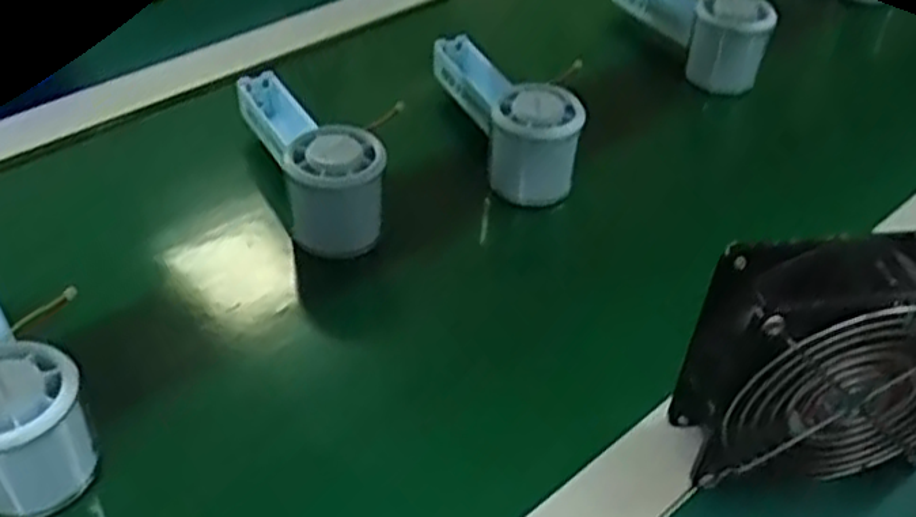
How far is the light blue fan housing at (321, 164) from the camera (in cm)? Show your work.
Edges: (270, 70), (349, 258)
Physical span ≈ 12.6 cm
Apparent span = √((349 − 270)² + (258 − 70)²) = 204 px
Focal length ≈ 940 px
Distance = focal length × physical span ÷ apparent span = 940 × 12.6 ÷ 204 = 58.1 cm
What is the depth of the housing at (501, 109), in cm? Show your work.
Edges: (462, 33), (550, 206)
Physical span ≈ 12.9 cm
Apparent span = √((550 − 462)² + (206 − 33)²) = 194 px
Distance = focal length × physical span ÷ apparent span = 940 × 12.9 ÷ 194 = 62.5 cm
